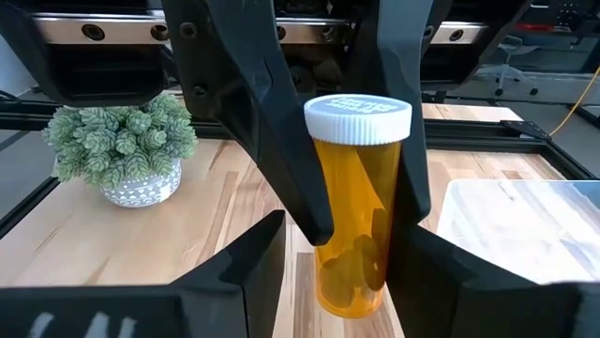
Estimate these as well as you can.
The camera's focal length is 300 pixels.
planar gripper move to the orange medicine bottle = 0.1 cm right; 4.1 cm up
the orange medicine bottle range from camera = 6.8 cm
